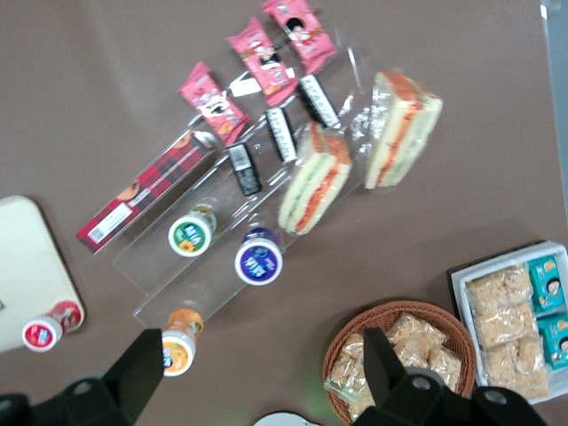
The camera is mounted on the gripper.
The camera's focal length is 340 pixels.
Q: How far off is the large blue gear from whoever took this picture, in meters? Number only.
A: not visible
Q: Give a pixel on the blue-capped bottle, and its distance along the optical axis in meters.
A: (258,263), 0.401 metres
